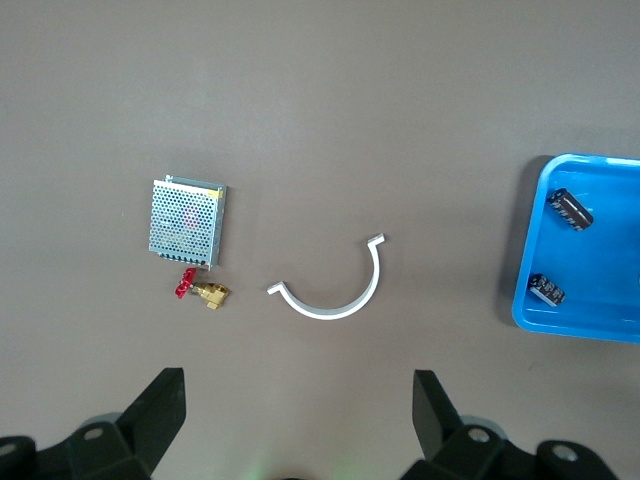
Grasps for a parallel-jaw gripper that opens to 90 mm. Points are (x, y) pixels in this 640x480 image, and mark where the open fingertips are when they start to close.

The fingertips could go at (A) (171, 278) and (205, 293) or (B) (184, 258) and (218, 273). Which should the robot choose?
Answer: A

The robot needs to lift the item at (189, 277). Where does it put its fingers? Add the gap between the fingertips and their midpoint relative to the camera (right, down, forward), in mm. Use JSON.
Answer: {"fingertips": [[179, 275], [202, 284]], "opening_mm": 39, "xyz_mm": [-213, 58, 623]}

